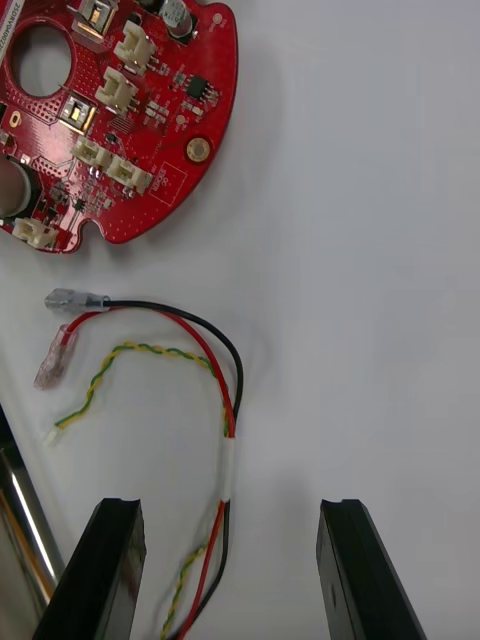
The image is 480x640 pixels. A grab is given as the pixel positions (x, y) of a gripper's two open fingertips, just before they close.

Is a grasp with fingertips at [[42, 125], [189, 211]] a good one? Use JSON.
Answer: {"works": true}

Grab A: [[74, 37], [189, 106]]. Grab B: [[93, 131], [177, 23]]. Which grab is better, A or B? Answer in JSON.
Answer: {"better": "A", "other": "blocked"}

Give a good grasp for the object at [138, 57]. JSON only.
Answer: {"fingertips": [[82, 46], [177, 104]]}

